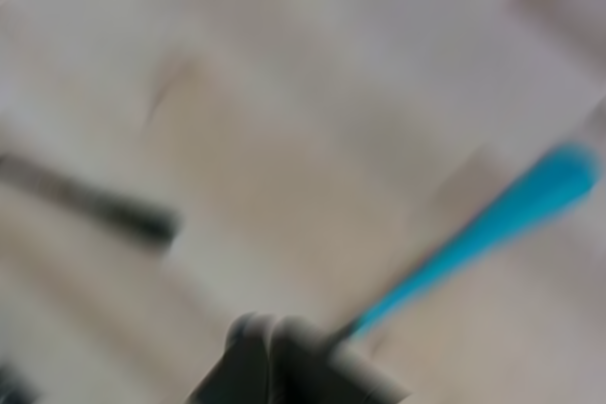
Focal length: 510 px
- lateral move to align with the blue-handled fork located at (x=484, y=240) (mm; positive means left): -93
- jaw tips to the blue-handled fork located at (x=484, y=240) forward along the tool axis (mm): 101
